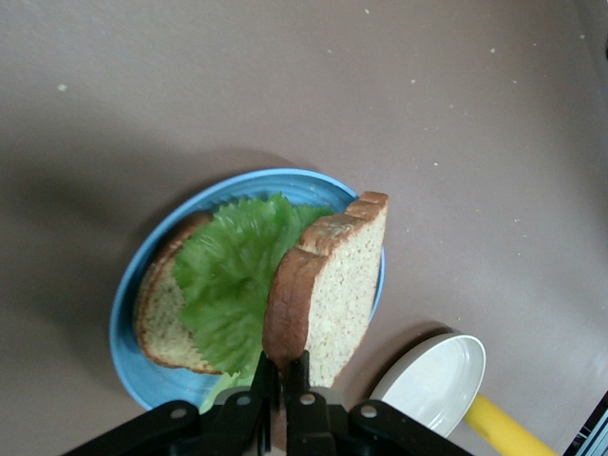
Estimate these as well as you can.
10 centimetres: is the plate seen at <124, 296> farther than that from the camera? Yes
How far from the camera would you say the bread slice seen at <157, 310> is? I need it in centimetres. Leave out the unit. 21.8
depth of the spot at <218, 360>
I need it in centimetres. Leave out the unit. 20.7
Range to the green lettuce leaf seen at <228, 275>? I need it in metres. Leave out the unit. 0.206
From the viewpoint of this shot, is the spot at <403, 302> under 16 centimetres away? No
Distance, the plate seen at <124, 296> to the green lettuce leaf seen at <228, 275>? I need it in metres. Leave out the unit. 0.061
